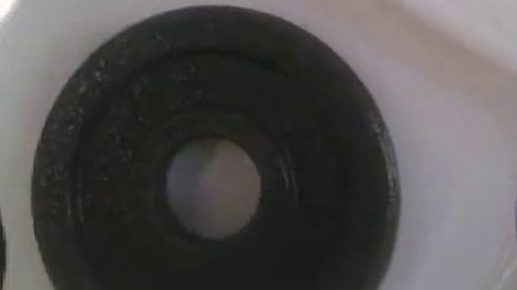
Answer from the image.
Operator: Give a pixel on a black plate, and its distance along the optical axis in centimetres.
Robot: <318, 228>, 17.5 centimeters
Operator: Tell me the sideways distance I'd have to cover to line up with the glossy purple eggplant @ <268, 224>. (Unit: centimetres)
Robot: No glossy purple eggplant in view
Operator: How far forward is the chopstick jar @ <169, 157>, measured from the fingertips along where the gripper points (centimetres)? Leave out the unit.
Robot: Not visible
